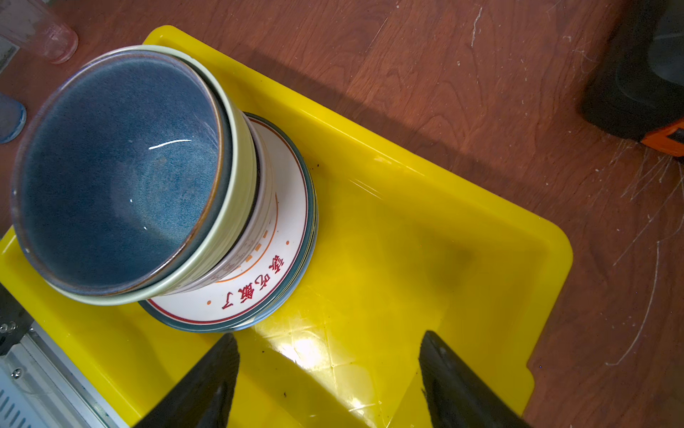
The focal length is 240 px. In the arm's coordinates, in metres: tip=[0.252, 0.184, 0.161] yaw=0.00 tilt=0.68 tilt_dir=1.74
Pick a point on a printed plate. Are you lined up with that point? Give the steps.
Printed plate: pixel (285, 237)
Going straight down, the gripper lands at: (346, 295)
Gap right in the picture ≈ -0.054 m
Gap up in the picture ≈ 0.052 m
Picture right, in the arm's axes = (cos(yaw), sin(yaw)) = (cos(0.00), sin(0.00)) = (1.000, 0.000)
Picture up, in the arm's axes = (-sin(yaw), cos(yaw)) = (0.000, 1.000)
Move = gap right × picture right + gap up × picture up = -0.054 × (1.000, 0.000) + 0.052 × (0.000, 1.000) = (-0.054, 0.052) m
New position = tip + move = (0.252, 0.184) + (-0.054, 0.052) = (0.198, 0.236) m
Distance to move = √((-0.054)² + 0.052²) = 0.075 m
Lined up (within 0.02 m)? 0.075 ≥ 0.02, so no
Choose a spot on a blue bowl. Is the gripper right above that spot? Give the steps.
Blue bowl: pixel (118, 174)
Going straight down, the gripper lands at: (346, 295)
Gap right in the picture ≈ -0.175 m
Gap up in the picture ≈ 0.097 m
Picture right, in the arm's axes = (cos(yaw), sin(yaw)) = (cos(0.00), sin(0.00)) = (1.000, 0.000)
Picture up, in the arm's axes = (-sin(yaw), cos(yaw)) = (0.000, 1.000)
Move = gap right × picture right + gap up × picture up = -0.175 × (1.000, 0.000) + 0.097 × (0.000, 1.000) = (-0.175, 0.097) m
New position = tip + move = (0.252, 0.184) + (-0.175, 0.097) = (0.077, 0.281) m
Distance to move = √((-0.175)² + 0.097²) = 0.200 m
Lined up (within 0.02 m)? 0.200 ≥ 0.02, so no
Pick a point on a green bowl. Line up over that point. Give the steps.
Green bowl: pixel (237, 207)
Going straight down, the gripper lands at: (346, 295)
Gap right in the picture ≈ -0.057 m
Gap up in the picture ≈ 0.061 m
Picture right, in the arm's axes = (cos(yaw), sin(yaw)) = (cos(0.00), sin(0.00)) = (1.000, 0.000)
Picture up, in the arm's axes = (-sin(yaw), cos(yaw)) = (0.000, 1.000)
Move = gap right × picture right + gap up × picture up = -0.057 × (1.000, 0.000) + 0.061 × (0.000, 1.000) = (-0.057, 0.061) m
New position = tip + move = (0.252, 0.184) + (-0.057, 0.061) = (0.195, 0.245) m
Distance to move = √((-0.057)² + 0.061²) = 0.083 m
Lined up to begin with (within 0.02 m)? 0.083 ≥ 0.02, so no
